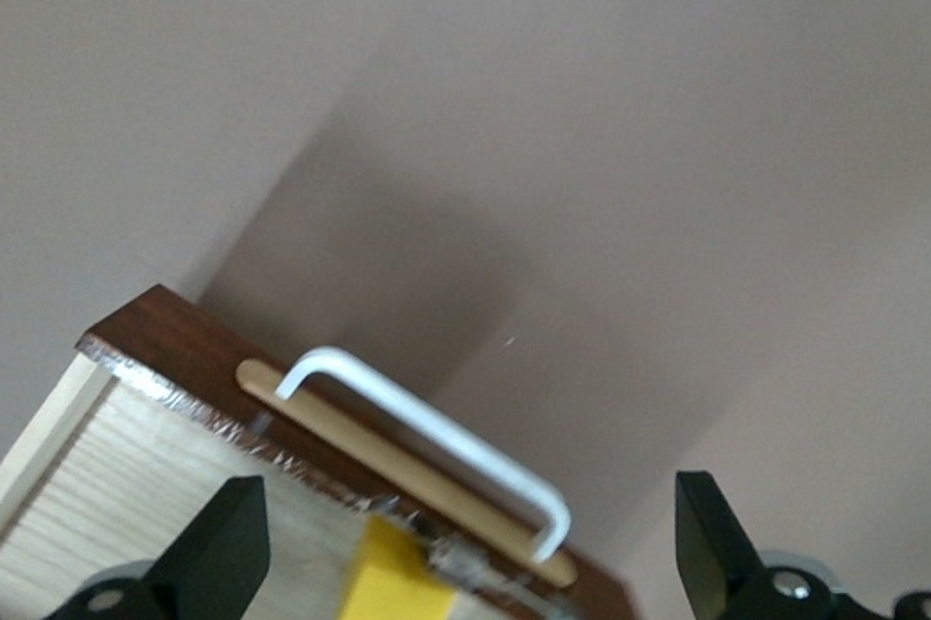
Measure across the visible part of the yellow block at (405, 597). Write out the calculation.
Physical size ≈ 5.0 cm
Opposite edges: (348, 579), (449, 611)
Size in the image = √((449 − 348)² + (611 − 579)²) = 106 px
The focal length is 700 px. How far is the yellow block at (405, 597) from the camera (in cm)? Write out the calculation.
Distance from the camera = focal length × physical size ÷ size in the image = 700 × 5.0 ÷ 106 = 33.0 cm
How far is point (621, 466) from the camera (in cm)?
52.7
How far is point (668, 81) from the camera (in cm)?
45.1
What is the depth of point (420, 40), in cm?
43.4
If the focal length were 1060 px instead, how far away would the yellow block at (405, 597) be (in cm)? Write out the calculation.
Distance from the camera = focal length × physical size ÷ size in the image = 1060 × 5.0 ÷ 106 = 50.0 cm
